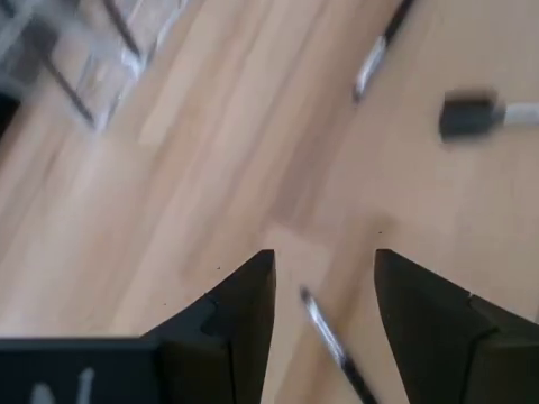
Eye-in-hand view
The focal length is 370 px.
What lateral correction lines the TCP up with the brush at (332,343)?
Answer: right: 0.3 inches
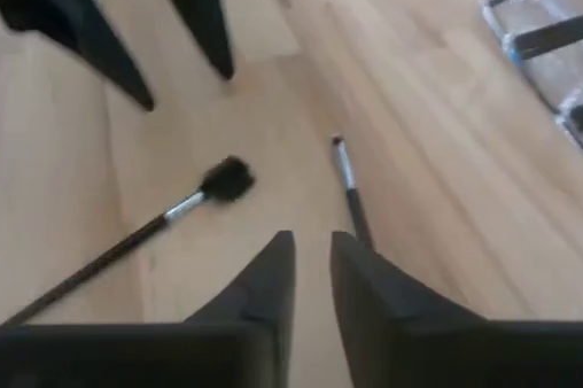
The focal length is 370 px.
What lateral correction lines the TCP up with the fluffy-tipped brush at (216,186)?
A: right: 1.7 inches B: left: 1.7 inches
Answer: B
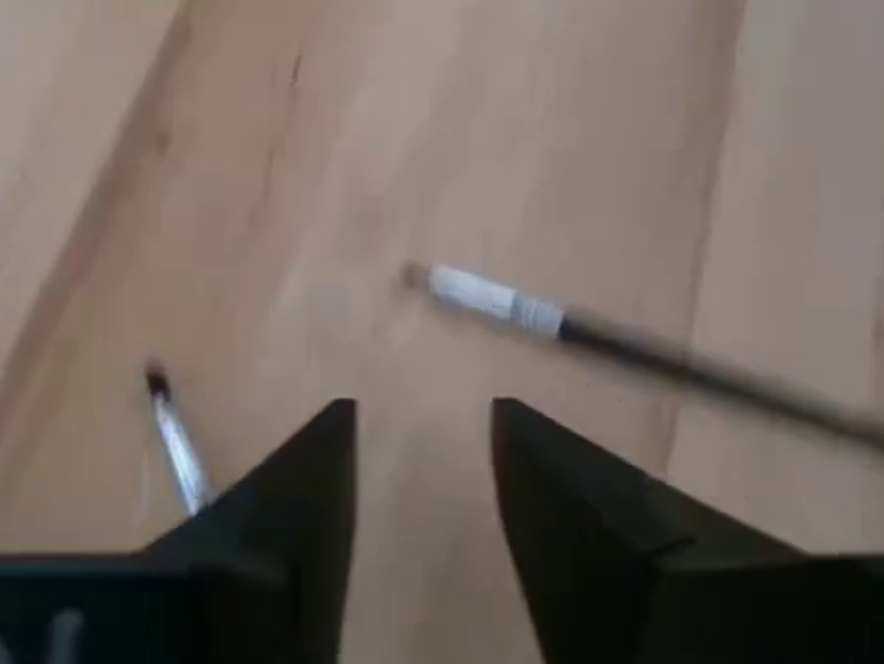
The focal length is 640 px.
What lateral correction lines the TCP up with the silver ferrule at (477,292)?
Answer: right: 0.6 inches
